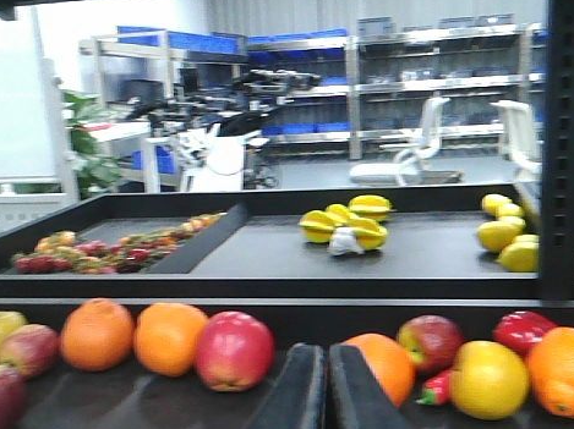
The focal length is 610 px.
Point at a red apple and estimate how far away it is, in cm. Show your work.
Location: (231, 350)
Opposite edges: (195, 352), (274, 352)
Size in pixels = 274 − 195 = 79 px
True size ≈ 9.5 cm
Depth = focal length × true size / size in pixels = 610 × 9.5 / 79 = 73.4 cm
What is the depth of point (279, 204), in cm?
164.4
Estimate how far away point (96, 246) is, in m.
1.354
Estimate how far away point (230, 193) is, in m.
1.654
